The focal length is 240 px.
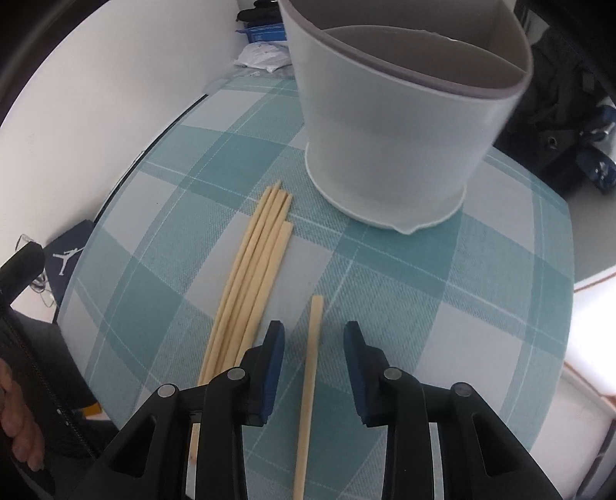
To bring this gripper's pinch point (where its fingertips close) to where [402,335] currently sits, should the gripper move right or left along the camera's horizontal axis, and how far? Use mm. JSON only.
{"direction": "right", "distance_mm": 53}

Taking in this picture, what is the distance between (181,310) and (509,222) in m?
0.28

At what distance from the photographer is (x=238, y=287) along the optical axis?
0.15m

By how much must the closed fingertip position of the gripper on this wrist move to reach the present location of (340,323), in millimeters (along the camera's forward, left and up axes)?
(12, -14, 2)

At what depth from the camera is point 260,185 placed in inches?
7.06

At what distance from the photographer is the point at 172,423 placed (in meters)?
0.05

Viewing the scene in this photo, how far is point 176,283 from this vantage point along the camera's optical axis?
0.514 feet

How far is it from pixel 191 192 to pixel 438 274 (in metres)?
0.21

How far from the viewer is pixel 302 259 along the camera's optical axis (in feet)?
0.51

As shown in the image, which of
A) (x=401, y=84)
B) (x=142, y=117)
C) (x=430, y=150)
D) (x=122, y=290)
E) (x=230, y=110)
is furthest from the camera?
(x=142, y=117)

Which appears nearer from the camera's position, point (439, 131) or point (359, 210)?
point (439, 131)

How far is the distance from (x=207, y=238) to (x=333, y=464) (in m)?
0.18

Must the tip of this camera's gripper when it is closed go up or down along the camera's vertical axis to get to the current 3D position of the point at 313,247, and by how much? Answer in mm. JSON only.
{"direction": "up", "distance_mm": 49}

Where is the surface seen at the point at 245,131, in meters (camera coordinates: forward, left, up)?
(0.204, 0.071, 0.137)

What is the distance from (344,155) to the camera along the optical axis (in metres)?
0.12

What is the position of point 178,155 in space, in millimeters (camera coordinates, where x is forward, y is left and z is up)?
(202, 145, 119)

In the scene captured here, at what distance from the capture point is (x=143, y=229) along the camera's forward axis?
17.6 centimetres

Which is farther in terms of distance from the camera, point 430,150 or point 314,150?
point 314,150

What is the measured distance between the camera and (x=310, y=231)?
0.16 meters

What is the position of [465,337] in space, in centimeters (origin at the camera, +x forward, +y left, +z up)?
(13.0, -10.0, -4.7)

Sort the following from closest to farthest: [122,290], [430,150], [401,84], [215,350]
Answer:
[401,84] → [430,150] → [215,350] → [122,290]

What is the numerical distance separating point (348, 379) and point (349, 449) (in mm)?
48

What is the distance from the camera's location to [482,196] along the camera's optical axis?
163mm

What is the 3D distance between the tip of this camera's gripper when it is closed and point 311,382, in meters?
0.03

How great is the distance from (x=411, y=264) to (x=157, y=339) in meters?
0.19

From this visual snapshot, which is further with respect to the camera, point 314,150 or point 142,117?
point 142,117

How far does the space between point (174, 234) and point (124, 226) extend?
0.256 ft
